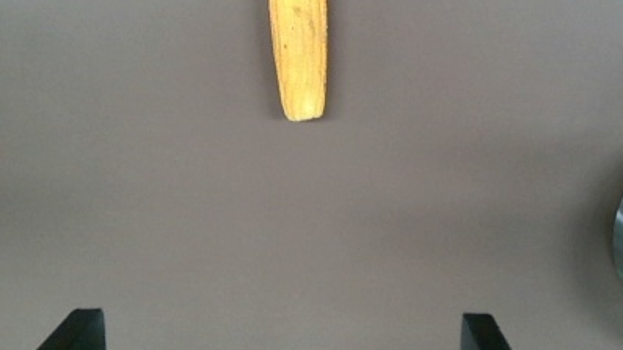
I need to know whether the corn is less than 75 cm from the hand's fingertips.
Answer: yes
